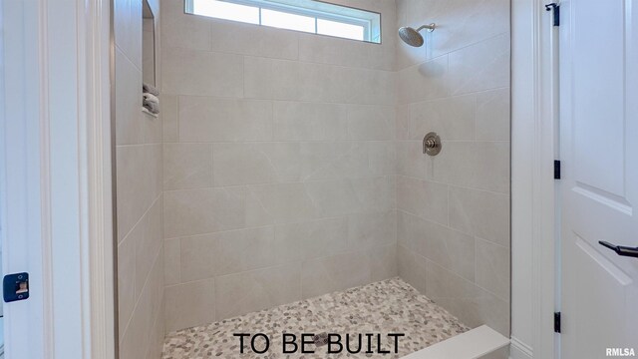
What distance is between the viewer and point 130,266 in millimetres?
928

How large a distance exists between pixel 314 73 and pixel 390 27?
77cm

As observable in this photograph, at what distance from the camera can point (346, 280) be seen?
2.23 m

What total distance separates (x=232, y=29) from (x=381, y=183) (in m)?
1.49

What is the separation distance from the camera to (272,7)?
1.96 m

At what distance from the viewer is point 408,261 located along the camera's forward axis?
89.7 inches

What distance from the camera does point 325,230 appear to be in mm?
2145

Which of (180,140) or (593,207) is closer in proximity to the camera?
(593,207)

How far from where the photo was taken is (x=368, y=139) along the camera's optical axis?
7.35ft

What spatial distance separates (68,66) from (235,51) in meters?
1.32

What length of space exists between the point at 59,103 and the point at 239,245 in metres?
1.42

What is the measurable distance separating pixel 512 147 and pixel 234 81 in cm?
162

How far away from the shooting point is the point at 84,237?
0.64 m

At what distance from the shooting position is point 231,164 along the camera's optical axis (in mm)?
1844

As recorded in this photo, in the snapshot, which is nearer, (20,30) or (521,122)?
(20,30)

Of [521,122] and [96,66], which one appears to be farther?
[521,122]

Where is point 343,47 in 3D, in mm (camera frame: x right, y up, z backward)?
(176, 954, -2107)

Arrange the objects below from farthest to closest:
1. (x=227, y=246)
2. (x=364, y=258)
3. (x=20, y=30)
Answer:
(x=364, y=258), (x=227, y=246), (x=20, y=30)

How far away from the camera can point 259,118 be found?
1.89 m

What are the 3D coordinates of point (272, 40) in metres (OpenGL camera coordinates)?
(-0.30, 0.91, -1.91)

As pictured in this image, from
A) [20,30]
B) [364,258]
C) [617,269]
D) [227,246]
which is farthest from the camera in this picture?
[364,258]

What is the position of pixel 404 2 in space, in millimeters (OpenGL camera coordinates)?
(645, 1340, -2209)

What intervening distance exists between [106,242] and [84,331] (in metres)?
0.19
